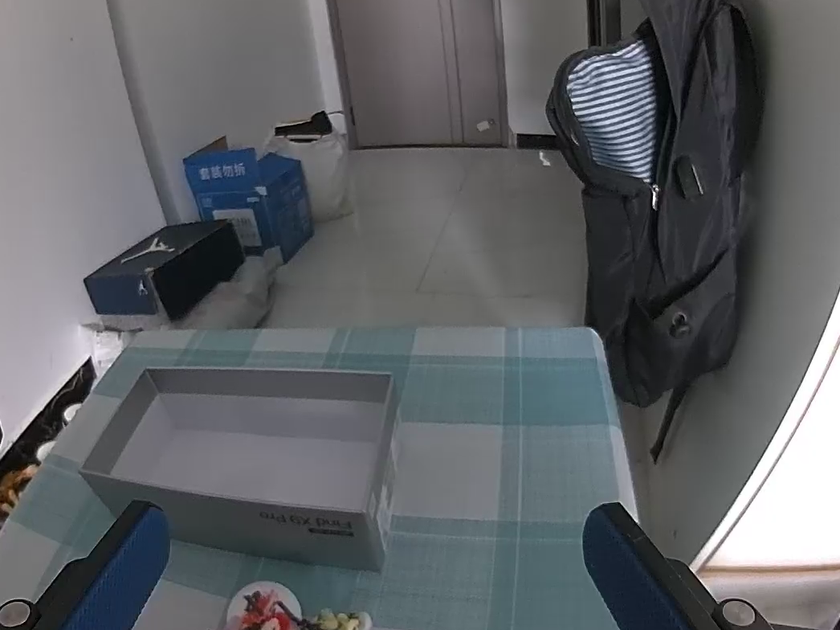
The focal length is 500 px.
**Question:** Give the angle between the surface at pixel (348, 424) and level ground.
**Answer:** 88 degrees.

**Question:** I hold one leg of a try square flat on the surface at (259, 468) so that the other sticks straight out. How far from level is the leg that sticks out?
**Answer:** 89 degrees.

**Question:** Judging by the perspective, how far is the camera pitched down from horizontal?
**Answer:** 35 degrees.

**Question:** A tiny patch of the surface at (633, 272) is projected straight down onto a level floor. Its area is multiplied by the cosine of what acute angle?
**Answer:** 78 degrees.

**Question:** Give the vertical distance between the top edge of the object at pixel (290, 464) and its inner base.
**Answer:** 6 cm.

